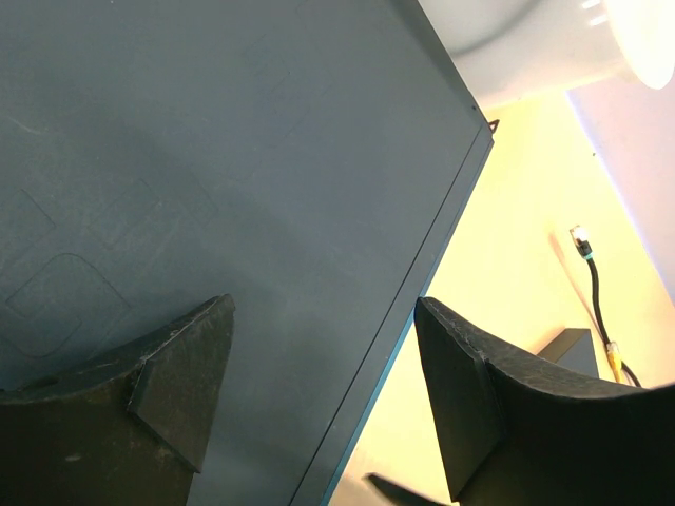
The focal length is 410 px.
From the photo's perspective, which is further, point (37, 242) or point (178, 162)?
point (178, 162)

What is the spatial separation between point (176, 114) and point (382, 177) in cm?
11.6

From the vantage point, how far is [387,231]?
23.4cm

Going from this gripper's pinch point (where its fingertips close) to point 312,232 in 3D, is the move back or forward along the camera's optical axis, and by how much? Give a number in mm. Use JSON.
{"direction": "forward", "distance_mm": 50}

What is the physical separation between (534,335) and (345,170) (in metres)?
0.310

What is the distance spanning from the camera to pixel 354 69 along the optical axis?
229 millimetres

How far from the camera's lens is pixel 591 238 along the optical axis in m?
0.553

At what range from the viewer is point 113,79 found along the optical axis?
0.146 meters

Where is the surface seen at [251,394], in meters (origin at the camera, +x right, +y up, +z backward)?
(-0.037, -0.056, -0.170)

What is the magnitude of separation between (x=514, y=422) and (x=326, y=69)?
0.644 ft

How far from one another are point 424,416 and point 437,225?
0.142 metres

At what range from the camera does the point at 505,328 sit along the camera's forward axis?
387 mm

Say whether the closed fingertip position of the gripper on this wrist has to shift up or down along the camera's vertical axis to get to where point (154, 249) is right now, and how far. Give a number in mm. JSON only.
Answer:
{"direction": "up", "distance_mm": 20}

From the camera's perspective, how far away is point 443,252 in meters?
0.266

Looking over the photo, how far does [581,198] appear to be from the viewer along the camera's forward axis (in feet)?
1.798

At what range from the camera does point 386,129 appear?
0.792ft

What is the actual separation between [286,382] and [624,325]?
624 mm

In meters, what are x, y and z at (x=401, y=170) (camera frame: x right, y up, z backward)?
(0.036, 0.053, -0.247)

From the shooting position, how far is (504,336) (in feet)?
1.261

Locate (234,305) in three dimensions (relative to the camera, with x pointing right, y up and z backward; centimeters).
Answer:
(-4.1, -1.8, -16.0)

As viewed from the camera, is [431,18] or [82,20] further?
[431,18]

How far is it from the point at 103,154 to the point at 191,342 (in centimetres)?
7.8

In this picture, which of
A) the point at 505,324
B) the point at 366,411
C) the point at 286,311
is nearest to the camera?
the point at 286,311

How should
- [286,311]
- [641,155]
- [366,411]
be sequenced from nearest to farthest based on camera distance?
[286,311]
[366,411]
[641,155]

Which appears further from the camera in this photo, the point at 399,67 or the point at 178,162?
the point at 399,67

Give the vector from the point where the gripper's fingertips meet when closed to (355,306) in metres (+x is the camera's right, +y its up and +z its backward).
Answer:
(0.014, -0.008, -0.064)

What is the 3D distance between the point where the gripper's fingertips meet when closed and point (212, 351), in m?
0.042
